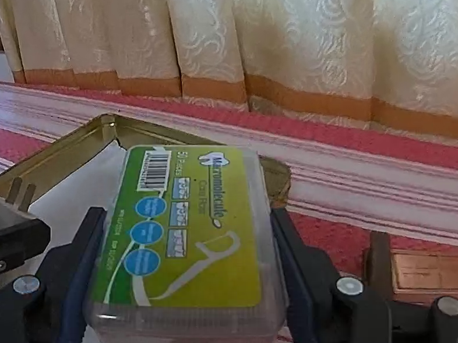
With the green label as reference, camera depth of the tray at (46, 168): farther.
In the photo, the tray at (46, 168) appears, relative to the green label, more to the left.
